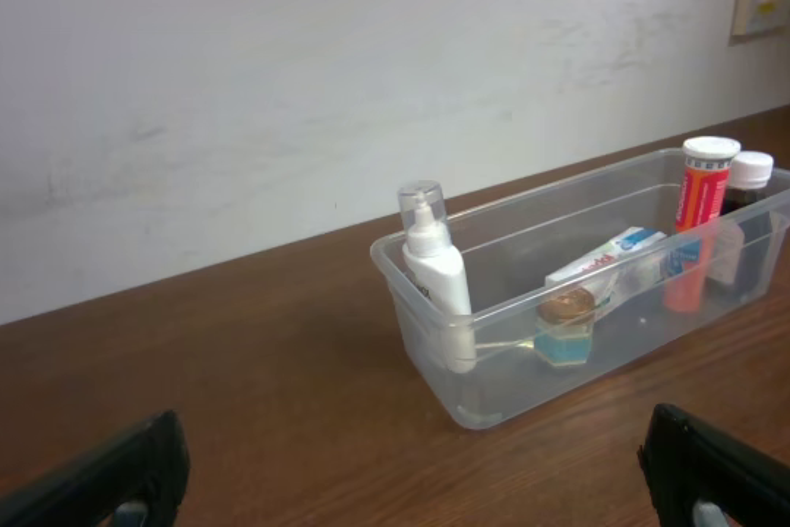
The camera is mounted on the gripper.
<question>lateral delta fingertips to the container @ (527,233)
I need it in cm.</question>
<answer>right: 9.4 cm</answer>
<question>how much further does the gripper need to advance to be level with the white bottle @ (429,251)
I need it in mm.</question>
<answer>~219 mm</answer>
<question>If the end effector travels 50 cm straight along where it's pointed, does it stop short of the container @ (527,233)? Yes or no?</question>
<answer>no</answer>
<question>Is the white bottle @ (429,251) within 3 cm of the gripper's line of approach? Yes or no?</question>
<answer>no</answer>
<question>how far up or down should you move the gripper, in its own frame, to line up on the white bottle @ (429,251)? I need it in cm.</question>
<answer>down: 6.0 cm</answer>
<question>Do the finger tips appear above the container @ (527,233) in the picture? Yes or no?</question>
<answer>no</answer>
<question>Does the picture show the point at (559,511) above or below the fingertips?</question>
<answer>below</answer>
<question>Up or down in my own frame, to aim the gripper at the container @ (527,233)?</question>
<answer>down</answer>
